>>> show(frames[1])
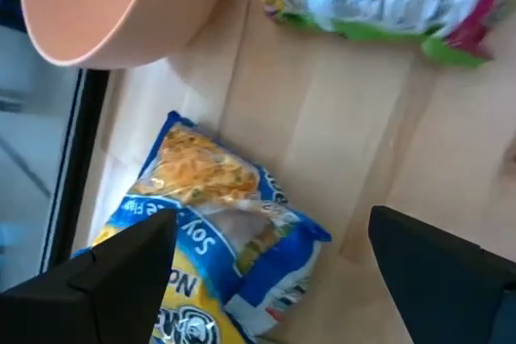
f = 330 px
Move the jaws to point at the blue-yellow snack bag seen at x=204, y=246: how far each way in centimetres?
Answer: 2.7 centimetres to the left; 3.1 centimetres down
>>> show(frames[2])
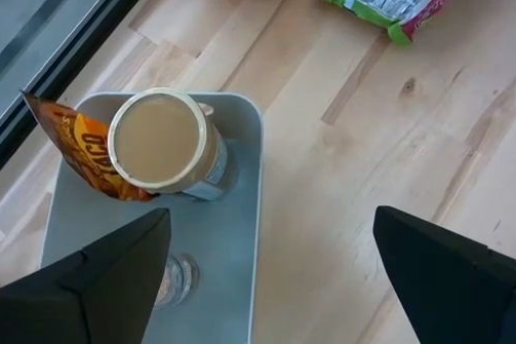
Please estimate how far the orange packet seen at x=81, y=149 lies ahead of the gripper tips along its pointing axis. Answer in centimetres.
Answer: ~10.6 centimetres
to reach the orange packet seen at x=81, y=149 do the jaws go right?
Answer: no
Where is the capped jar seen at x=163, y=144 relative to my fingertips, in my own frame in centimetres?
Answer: 5.5 centimetres to the left; 0.1 centimetres up; 8.1 centimetres forward
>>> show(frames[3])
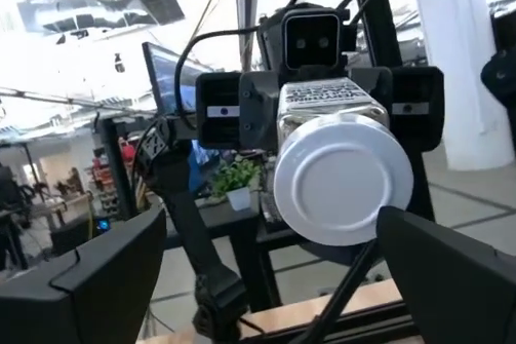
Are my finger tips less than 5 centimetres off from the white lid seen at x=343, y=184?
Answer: yes
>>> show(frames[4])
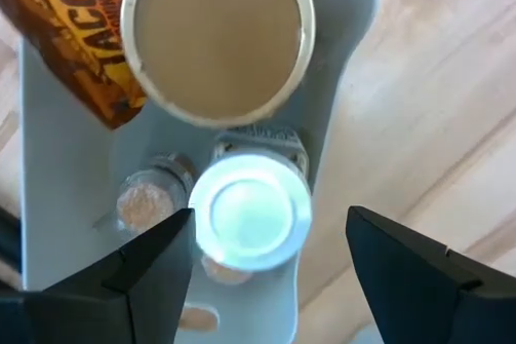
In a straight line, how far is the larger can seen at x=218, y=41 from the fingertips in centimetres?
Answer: ~5.9 centimetres
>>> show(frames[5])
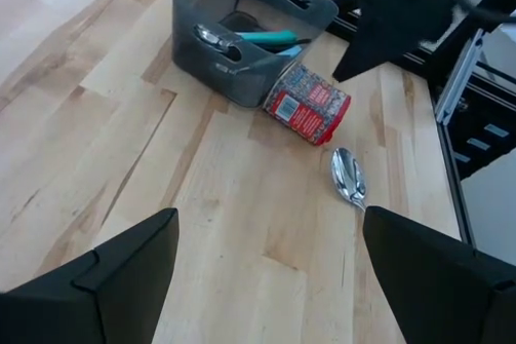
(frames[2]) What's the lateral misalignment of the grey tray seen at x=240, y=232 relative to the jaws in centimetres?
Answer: 1.3 centimetres to the left
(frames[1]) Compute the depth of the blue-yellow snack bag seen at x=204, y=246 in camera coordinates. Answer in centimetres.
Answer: ~14.8 centimetres
